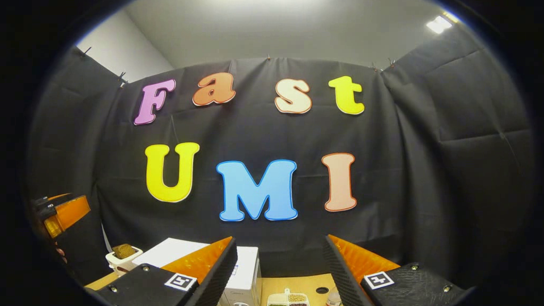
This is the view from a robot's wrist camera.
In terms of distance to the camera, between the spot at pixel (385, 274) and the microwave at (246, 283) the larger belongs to the microwave at (246, 283).
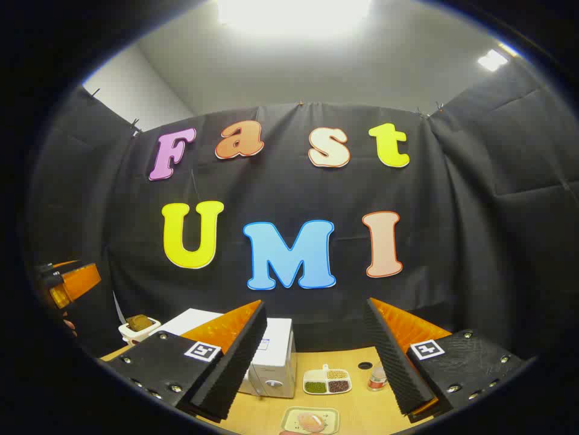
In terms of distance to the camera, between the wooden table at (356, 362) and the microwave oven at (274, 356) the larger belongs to the wooden table.
